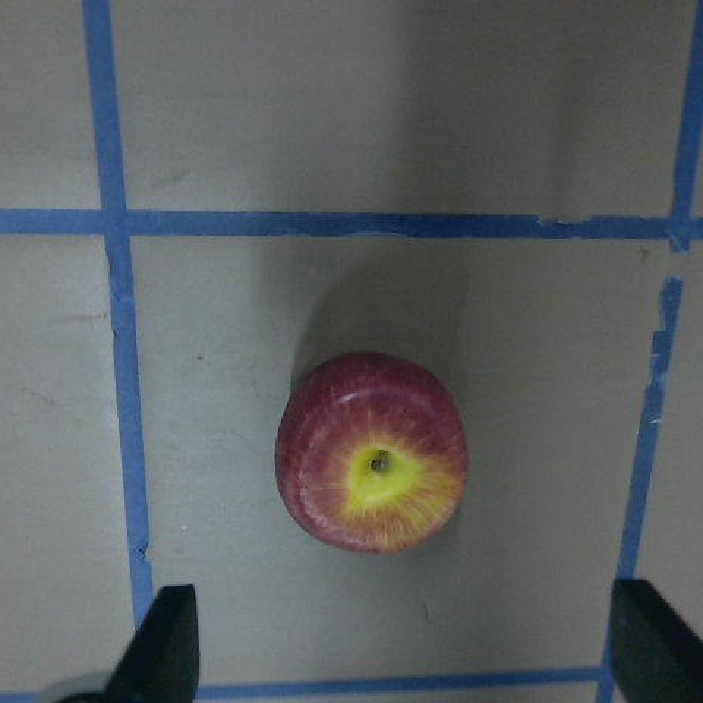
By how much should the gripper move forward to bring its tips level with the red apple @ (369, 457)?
about 9.0 centimeters
